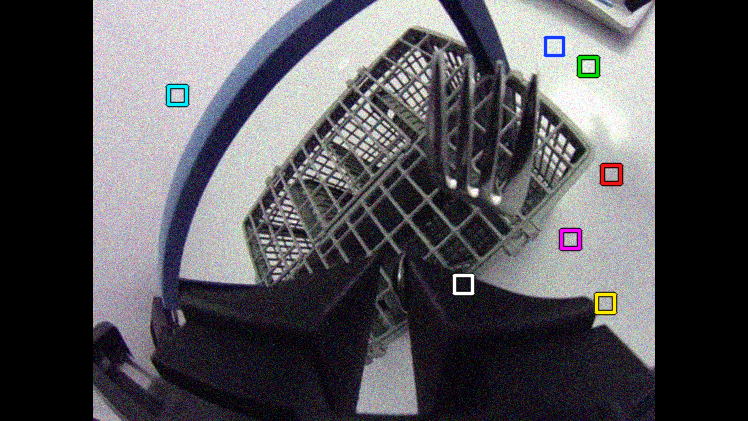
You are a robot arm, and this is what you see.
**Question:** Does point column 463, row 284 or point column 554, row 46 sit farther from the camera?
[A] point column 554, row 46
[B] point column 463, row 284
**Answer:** A

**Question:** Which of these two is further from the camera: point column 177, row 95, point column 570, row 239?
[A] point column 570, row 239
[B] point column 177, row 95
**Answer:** B

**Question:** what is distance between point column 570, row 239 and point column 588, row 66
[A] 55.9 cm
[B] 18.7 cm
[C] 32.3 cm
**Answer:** B

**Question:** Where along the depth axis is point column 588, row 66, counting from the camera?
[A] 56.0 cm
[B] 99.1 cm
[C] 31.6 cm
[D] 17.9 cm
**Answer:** D

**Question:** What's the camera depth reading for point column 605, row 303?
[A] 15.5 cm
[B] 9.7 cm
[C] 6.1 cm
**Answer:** A

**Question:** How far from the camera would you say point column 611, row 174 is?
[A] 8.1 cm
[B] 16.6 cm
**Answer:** B

